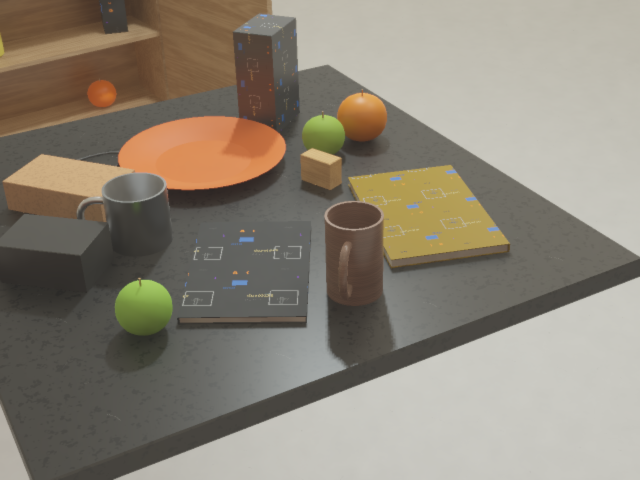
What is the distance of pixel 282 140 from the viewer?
1470 mm

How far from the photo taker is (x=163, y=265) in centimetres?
120.8

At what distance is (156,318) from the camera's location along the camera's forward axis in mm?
1051

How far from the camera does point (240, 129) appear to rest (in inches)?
60.16

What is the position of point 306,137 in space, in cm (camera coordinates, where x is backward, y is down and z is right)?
(-144.0, -15.7, -2.1)

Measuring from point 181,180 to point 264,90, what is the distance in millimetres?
218

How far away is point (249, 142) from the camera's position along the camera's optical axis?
4.919 ft

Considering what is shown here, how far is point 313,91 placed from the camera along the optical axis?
1.696 m

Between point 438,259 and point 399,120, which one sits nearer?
point 438,259

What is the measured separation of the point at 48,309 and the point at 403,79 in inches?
130.16

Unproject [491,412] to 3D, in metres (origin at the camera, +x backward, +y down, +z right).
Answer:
(-2.342, 0.430, 0.427)

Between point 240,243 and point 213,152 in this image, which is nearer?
point 240,243

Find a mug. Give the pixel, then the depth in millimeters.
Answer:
[135,218], 1199 millimeters

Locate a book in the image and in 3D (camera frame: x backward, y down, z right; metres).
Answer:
(248, 274), at (-1.167, 0.043, -0.089)

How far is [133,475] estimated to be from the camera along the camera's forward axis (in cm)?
218.8

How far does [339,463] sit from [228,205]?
41.41 inches

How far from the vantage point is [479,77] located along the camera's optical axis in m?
4.255

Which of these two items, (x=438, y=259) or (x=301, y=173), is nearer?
(x=438, y=259)

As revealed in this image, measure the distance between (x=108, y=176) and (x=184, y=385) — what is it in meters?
0.434
